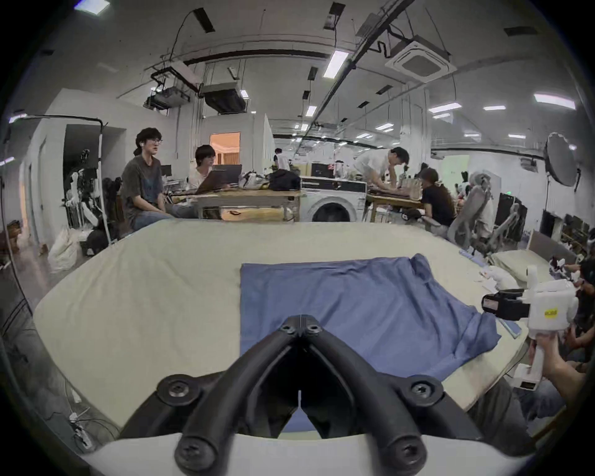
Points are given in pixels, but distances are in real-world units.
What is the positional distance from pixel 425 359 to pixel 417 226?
4.363ft

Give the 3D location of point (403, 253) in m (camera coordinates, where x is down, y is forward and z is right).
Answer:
(0.067, 0.719, 0.486)

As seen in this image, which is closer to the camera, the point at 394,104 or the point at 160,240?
the point at 160,240

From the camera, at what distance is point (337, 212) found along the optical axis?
59.49 inches

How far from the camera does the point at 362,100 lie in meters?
6.41

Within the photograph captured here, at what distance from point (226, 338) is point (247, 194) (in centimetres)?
103.2

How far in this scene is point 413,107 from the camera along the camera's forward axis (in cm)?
442.5

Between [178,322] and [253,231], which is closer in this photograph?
[178,322]

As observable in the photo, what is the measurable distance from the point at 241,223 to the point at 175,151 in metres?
5.66

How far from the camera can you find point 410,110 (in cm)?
450.2

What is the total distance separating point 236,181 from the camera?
4.613ft

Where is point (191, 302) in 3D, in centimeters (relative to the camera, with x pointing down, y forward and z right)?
(15.4, 35.9, -25.5)

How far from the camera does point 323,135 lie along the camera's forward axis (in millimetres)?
7496

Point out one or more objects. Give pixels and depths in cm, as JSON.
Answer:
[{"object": "blue cloth", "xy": [354, 305], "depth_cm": 39.4}]

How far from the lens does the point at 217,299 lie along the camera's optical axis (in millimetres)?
387

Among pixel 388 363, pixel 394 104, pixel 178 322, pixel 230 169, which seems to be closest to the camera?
pixel 388 363

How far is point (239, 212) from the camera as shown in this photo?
1908 mm

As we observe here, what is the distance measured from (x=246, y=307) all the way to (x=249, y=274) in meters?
0.14
